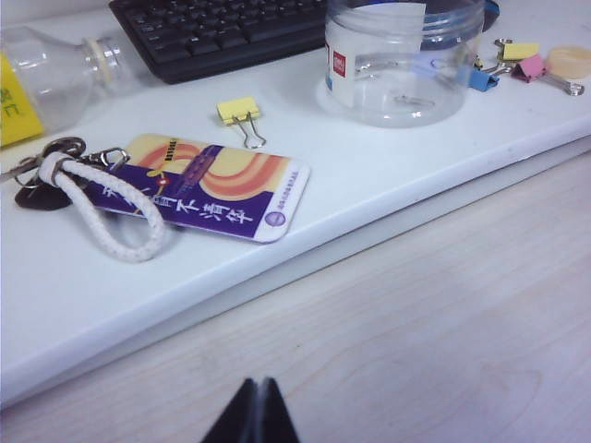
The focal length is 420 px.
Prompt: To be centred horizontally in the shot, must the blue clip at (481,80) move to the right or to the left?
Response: left

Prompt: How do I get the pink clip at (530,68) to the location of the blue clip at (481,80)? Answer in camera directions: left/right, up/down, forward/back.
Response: 1.6 in left / 0.5 in down / 0.4 in back

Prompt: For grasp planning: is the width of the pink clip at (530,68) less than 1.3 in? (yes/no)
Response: yes

